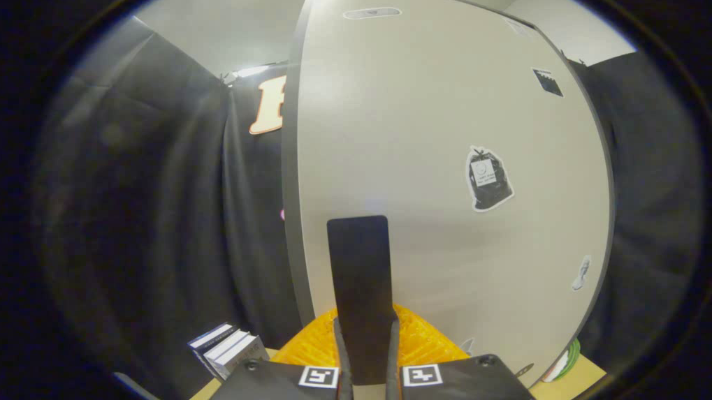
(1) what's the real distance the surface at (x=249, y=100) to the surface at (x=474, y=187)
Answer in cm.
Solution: 101.3 centimetres.
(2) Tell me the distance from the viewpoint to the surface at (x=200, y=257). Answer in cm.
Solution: 61.3 centimetres.
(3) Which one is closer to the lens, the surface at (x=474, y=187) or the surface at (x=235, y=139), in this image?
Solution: The surface at (x=474, y=187).
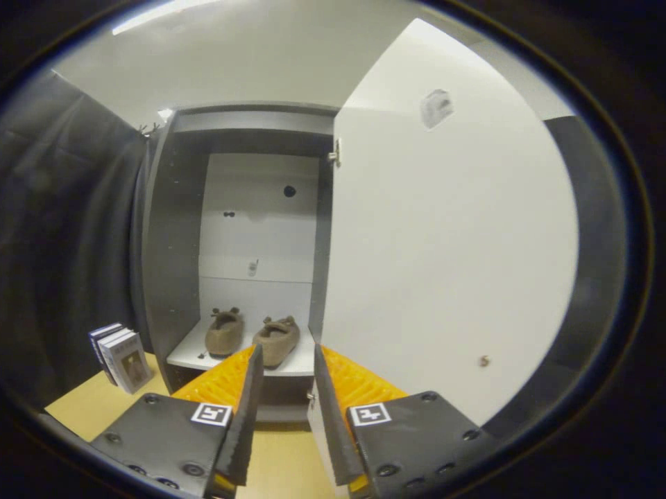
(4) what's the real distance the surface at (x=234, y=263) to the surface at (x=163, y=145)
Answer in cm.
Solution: 42.8 centimetres.
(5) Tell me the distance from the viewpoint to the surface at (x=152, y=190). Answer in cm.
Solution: 30.1 centimetres.
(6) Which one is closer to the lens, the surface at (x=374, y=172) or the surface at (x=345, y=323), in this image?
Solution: The surface at (x=374, y=172).
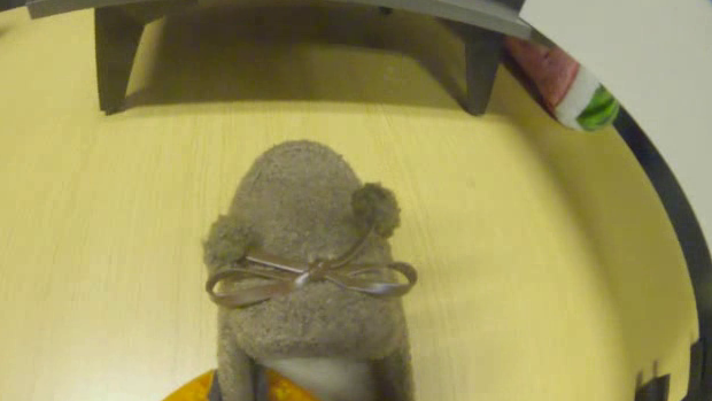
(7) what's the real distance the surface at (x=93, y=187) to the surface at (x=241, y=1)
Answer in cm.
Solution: 32.9 centimetres.
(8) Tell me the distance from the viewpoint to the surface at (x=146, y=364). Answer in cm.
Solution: 15.1 centimetres.
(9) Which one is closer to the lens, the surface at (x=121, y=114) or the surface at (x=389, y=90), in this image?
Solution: The surface at (x=121, y=114).
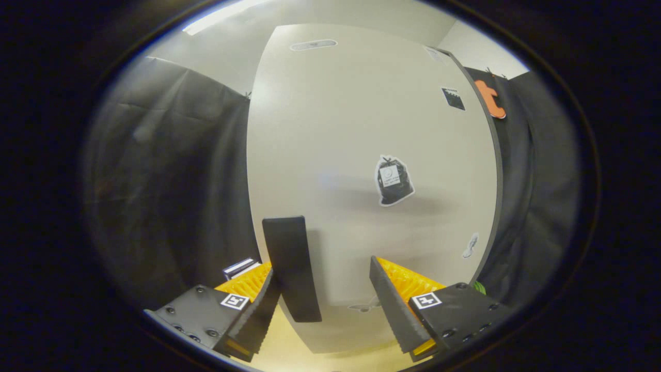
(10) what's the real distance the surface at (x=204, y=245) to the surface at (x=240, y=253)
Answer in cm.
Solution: 21.5 centimetres.
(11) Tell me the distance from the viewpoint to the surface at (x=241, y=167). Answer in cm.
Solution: 81.6 centimetres.
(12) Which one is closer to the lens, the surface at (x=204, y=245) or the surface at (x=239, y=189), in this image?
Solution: The surface at (x=204, y=245).
